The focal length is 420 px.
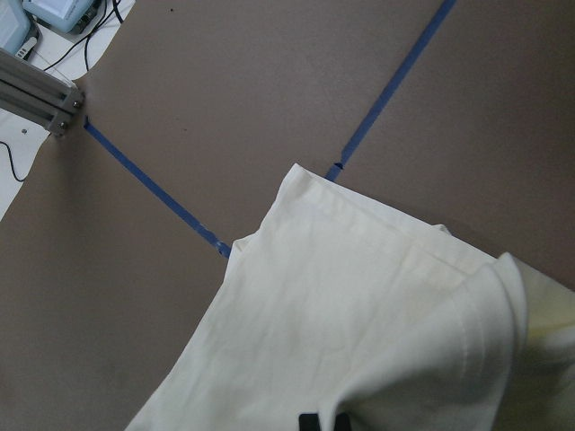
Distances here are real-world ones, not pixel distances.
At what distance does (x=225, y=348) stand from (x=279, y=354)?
0.053 metres

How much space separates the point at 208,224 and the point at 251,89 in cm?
15.0

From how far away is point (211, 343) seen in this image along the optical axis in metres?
0.375

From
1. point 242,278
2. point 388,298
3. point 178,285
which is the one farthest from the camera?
point 178,285

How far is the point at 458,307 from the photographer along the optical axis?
0.216 m

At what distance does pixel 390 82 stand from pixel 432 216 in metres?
0.128

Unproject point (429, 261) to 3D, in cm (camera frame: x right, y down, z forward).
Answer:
(10.5, 3.6, 31.0)

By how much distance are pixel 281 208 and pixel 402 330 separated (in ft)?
0.489

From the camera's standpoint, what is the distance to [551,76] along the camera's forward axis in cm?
30.8

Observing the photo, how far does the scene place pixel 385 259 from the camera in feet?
1.065

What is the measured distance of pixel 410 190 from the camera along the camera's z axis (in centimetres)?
33.8

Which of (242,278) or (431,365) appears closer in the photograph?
(431,365)

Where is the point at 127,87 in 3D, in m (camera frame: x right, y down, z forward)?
(-0.208, -0.163, 0.535)

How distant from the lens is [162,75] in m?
0.509

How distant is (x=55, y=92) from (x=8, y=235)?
0.215 m

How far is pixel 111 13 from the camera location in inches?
30.05

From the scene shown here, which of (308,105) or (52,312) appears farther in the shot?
(52,312)

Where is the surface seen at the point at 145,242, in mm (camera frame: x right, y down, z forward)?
(-157, 32, 457)

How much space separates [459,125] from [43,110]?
0.499m

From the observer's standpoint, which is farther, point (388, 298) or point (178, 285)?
point (178, 285)

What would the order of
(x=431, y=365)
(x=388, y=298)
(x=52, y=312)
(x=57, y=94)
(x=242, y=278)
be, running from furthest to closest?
(x=57, y=94) > (x=52, y=312) > (x=242, y=278) > (x=388, y=298) > (x=431, y=365)

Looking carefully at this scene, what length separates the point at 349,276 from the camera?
1.099 feet

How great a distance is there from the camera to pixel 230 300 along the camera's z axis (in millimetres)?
381
